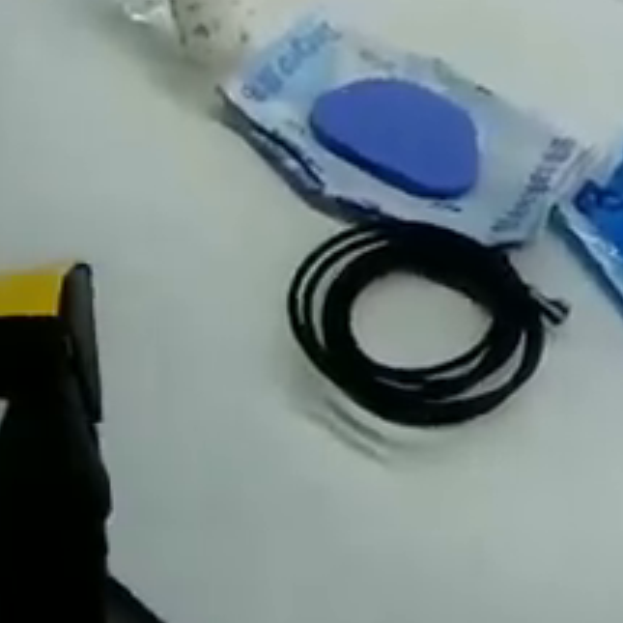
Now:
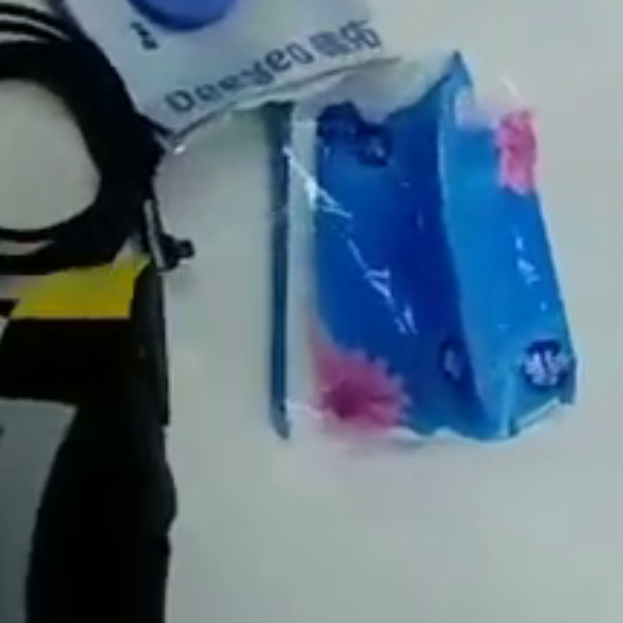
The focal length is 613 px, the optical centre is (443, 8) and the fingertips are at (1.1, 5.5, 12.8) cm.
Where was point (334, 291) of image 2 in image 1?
out of view
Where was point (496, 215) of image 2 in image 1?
out of view
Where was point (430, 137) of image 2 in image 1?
out of view
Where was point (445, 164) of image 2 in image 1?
out of view
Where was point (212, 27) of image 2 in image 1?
[479, 183]
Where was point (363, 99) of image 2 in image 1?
[595, 175]
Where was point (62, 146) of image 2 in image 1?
[442, 296]
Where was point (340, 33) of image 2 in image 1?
[553, 148]
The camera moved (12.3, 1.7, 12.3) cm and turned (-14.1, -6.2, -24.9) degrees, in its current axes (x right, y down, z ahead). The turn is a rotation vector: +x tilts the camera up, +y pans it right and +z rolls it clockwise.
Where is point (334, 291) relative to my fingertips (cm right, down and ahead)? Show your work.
In image 1: out of view, so can't triangulate
Depth by eye ≈ 18.9 cm
Right of the camera ≈ -3.7 cm
Down from the camera ≈ 9.5 cm
Offset = (right, down, depth) - fingertips = (-3.7, 9.5, 18.9) - (1.1, 5.5, 12.8) = (-4.8, 4.0, 6.1) cm
Would the fingertips close on that exact spot? no
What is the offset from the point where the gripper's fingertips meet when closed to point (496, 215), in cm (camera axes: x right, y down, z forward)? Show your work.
In image 1: out of view, so can't triangulate
Depth by eye ≈ 19.4 cm
Right of the camera ≈ 1.8 cm
Down from the camera ≈ 6.9 cm
Offset = (right, down, depth) - fingertips = (1.8, 6.9, 19.4) - (1.1, 5.5, 12.8) = (0.7, 1.4, 6.6) cm
Would the fingertips close on that exact spot? no
